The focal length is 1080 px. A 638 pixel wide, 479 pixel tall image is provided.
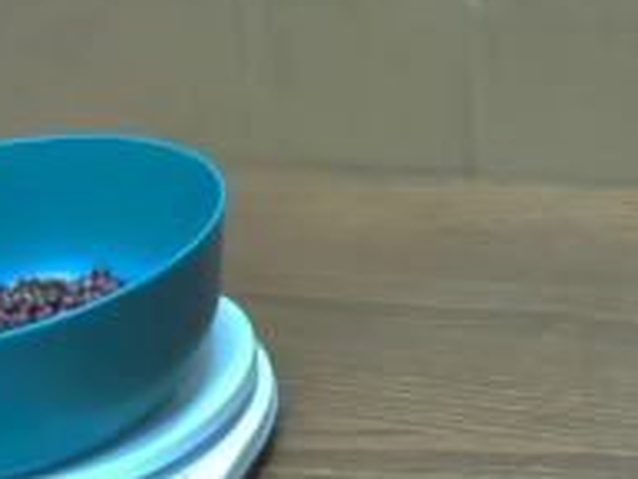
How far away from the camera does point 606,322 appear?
1.593ft

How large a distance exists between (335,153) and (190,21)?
0.398 ft

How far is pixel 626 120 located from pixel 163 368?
1.117ft

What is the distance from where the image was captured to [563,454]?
15.89 inches

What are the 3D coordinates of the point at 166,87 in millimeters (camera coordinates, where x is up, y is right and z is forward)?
(98, -93, 719)

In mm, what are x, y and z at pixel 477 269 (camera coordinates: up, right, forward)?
(-15, 83, 548)

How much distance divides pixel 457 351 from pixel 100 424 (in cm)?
17.3

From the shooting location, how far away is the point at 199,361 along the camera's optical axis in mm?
421

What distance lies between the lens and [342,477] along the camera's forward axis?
16.20 inches

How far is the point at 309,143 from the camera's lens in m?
0.69

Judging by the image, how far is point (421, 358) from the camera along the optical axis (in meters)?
0.48

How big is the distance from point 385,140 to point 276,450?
28.5cm

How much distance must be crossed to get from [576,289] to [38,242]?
0.800ft

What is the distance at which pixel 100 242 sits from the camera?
478 mm

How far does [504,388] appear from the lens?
17.72 inches

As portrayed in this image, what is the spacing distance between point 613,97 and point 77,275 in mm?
309

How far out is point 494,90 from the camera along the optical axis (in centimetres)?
62.9

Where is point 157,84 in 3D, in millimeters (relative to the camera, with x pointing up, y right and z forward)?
(101, -100, 721)
